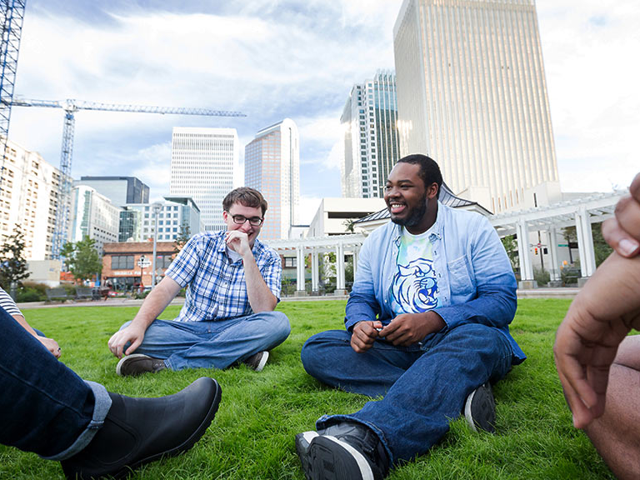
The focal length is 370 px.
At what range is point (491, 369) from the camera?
1.79 m

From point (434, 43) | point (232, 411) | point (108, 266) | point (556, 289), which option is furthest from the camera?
point (434, 43)

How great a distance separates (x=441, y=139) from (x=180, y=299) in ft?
198

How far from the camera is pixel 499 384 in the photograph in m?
2.28

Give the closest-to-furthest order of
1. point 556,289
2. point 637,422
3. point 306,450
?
point 637,422 → point 306,450 → point 556,289

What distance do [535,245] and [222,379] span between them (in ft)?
123

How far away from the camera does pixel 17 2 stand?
162 ft

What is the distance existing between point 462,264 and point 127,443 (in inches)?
81.0

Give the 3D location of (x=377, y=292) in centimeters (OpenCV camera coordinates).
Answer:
(43, 39, 270)

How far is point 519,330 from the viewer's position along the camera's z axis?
4768 mm

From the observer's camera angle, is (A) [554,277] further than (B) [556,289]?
Yes

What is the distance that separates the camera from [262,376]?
2813 mm

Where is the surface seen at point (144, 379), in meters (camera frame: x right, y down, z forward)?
(-1.30, 1.04, 2.78)

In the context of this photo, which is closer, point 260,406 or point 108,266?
point 260,406

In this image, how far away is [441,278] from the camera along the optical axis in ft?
8.11

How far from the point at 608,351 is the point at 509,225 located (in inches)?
991

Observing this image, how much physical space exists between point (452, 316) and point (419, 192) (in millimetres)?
1047

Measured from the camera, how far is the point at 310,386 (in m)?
2.51

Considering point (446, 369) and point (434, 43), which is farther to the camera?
point (434, 43)

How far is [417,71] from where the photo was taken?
243ft

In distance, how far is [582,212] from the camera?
733 inches

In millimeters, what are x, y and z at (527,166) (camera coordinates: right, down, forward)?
(39737, -14033, 68625)

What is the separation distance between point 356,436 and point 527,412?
3.75 feet
